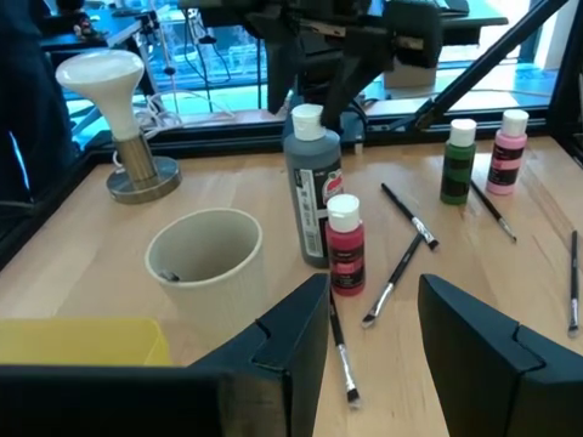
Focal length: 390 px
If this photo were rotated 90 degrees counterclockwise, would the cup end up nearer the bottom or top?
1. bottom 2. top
1.
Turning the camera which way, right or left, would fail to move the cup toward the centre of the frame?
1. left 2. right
2.
